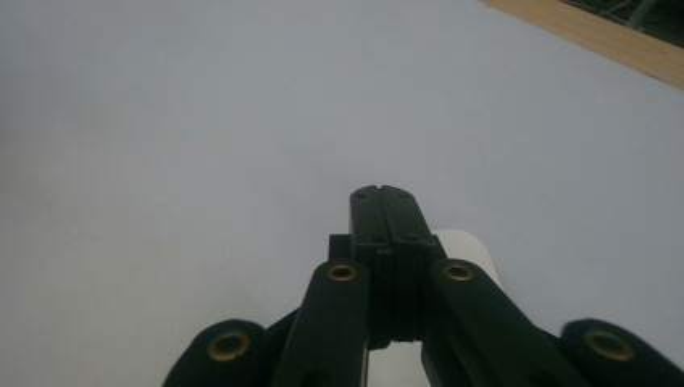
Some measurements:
Q: Pixel 250,178 is further than pixel 487,305 by how much in cm?
A: Just about 16.2 cm.
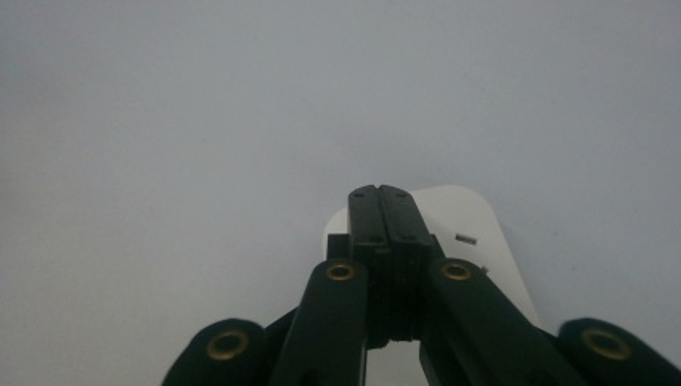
Q: Pixel 358,39 is further than pixel 312,200 by how much in cm?
A: Just about 4.8 cm.
